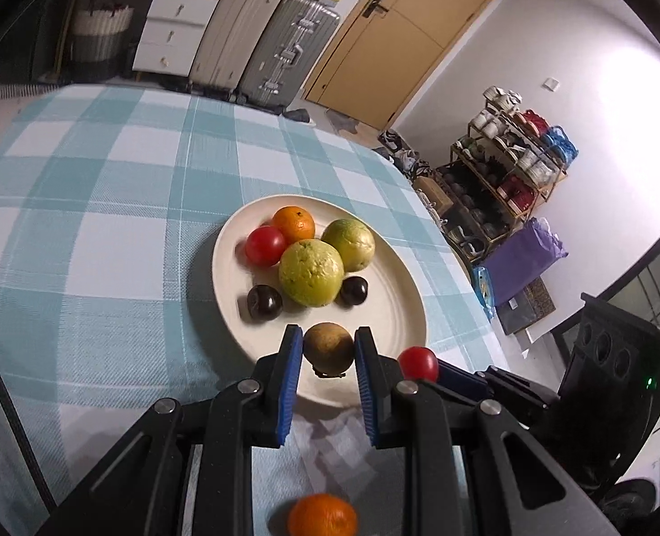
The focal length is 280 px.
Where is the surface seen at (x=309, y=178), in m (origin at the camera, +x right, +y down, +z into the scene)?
(-0.027, -0.115, 0.344)

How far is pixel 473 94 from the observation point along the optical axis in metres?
1.663

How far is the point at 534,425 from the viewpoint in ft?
0.441

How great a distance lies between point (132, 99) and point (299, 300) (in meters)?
0.363

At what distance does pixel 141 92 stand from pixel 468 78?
2.380m

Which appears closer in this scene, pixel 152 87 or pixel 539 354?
pixel 152 87

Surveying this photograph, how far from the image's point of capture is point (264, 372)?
0.303ft

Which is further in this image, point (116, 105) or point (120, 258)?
point (116, 105)

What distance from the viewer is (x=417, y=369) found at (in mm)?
146

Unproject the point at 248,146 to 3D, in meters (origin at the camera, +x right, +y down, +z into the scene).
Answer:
(-0.104, -0.154, 0.319)

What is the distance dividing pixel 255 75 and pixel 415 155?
127.1cm

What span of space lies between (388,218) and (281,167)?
0.166 metres

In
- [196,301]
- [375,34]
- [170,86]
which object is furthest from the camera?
[375,34]

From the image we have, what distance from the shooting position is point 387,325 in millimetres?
256

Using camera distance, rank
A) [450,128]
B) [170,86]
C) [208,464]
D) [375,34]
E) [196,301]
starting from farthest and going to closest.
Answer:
[450,128] > [375,34] > [170,86] > [196,301] > [208,464]

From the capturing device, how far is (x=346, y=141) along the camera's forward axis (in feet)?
1.621

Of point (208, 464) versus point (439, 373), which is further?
point (439, 373)

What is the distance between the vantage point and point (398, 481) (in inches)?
6.50

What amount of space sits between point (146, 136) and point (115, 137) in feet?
0.129

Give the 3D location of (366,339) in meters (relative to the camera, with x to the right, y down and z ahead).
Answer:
(0.015, 0.030, 0.112)

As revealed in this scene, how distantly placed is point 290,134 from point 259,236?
0.871ft

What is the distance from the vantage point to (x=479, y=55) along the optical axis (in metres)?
1.536

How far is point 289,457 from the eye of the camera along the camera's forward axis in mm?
146
